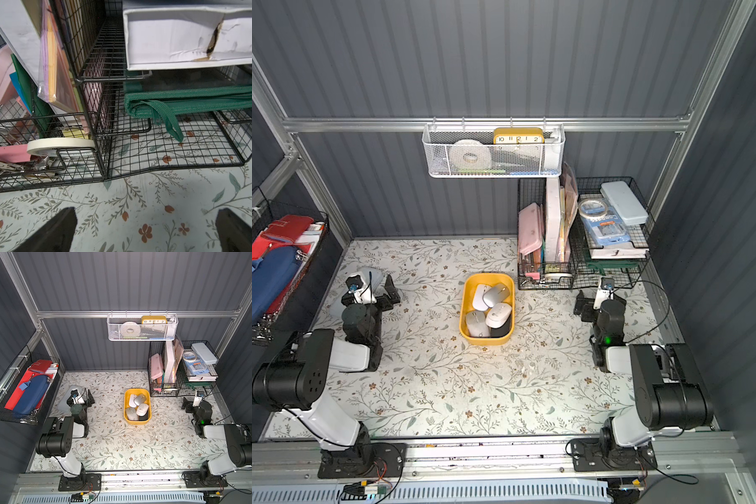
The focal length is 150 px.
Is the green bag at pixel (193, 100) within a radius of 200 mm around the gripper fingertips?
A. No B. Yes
B
